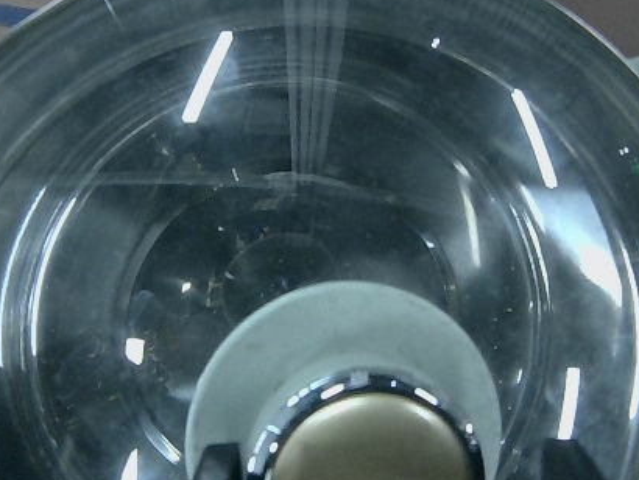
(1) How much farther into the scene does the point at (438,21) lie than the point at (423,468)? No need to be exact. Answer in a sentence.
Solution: The point at (438,21) is more remote from the camera than the point at (423,468) by 4 centimeters.
